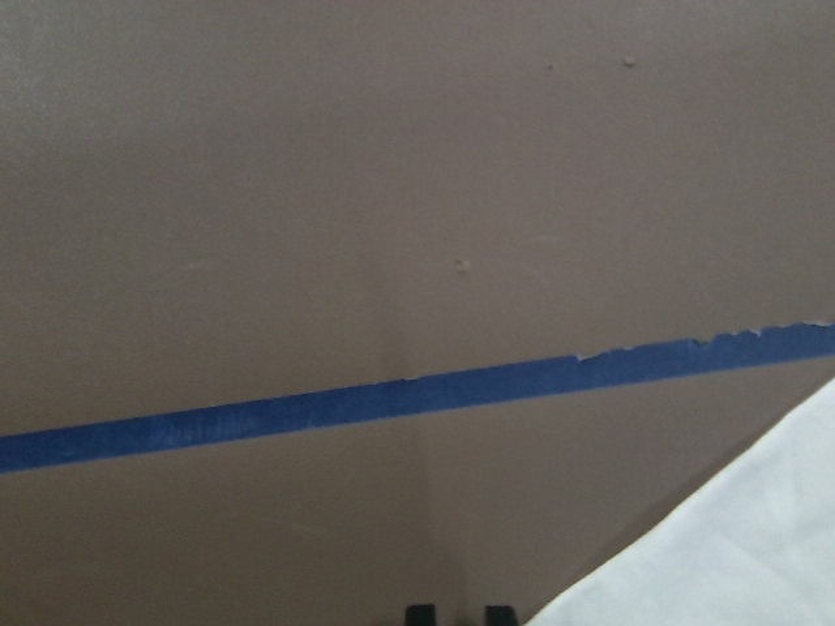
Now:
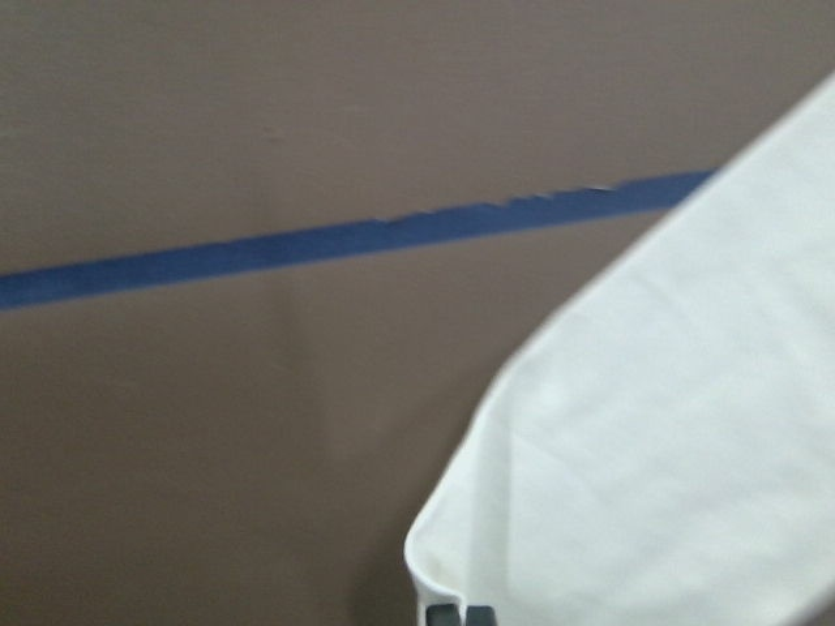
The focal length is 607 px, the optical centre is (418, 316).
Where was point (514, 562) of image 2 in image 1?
out of view
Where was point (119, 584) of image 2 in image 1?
out of view
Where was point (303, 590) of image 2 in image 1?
out of view
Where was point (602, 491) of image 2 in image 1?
out of view
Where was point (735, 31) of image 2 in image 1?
out of view
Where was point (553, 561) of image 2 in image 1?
out of view
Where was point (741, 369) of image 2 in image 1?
out of view
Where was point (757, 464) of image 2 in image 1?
out of view
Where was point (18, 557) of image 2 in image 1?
out of view
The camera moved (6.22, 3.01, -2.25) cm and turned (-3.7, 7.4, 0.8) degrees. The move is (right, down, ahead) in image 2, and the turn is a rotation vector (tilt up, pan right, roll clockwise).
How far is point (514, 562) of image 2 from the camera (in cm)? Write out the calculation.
Same point in image 1: out of view, so can't triangulate
Depth: about 19.1 cm
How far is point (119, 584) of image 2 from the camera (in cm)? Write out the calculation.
Same point in image 1: out of view, so can't triangulate
Depth: about 19.1 cm
